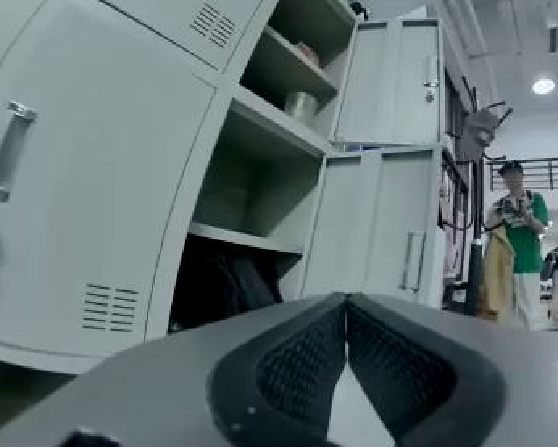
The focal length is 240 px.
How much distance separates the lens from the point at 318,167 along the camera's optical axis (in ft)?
1.979

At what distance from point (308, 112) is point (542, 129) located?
271.31 inches

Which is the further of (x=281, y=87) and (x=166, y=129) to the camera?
(x=281, y=87)

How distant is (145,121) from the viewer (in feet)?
1.006

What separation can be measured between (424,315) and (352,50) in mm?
700

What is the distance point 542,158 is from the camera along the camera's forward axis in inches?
132.95

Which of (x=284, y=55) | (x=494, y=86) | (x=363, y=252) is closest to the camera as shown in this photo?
(x=363, y=252)

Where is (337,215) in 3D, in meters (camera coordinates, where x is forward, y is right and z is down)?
(0.480, 0.117, -0.014)

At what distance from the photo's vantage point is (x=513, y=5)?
172.7 cm

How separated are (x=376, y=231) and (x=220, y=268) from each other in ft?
0.946

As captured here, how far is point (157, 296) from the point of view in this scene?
0.343 metres

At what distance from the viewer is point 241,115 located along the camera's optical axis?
415 millimetres

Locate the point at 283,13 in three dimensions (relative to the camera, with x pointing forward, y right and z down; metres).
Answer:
(0.567, -0.019, -0.613)

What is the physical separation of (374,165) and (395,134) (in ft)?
0.372

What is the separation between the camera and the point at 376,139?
0.473 meters

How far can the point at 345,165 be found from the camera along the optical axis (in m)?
0.489

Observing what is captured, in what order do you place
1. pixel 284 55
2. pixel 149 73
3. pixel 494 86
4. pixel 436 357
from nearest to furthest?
pixel 436 357
pixel 149 73
pixel 284 55
pixel 494 86

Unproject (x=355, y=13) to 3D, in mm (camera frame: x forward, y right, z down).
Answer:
(538, 203, -626)

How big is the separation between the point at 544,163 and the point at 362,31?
651.8 centimetres

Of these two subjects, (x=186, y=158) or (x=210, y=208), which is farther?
(x=210, y=208)

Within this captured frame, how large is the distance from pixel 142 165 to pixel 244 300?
27.9 cm

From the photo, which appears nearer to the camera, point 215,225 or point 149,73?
point 149,73

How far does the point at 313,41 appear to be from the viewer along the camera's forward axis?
0.648 meters
